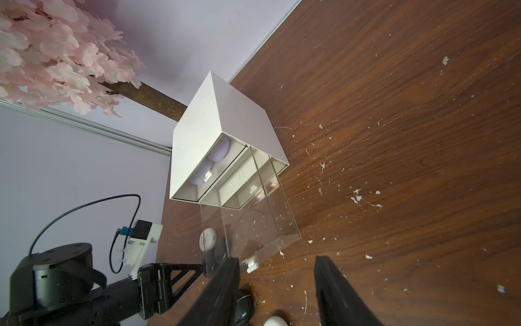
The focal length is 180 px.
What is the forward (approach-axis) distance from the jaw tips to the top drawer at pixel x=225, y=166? Still 20.2 centimeters.
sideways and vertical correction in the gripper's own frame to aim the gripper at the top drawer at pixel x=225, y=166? Move 7.4 centimeters left and 5.0 centimeters down.
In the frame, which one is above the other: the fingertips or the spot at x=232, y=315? In the frame, the fingertips are above the spot at x=232, y=315.
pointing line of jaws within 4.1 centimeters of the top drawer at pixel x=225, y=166 no
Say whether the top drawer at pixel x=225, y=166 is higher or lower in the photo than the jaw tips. In the photo, the top drawer at pixel x=225, y=166 appears higher than the jaw tips.
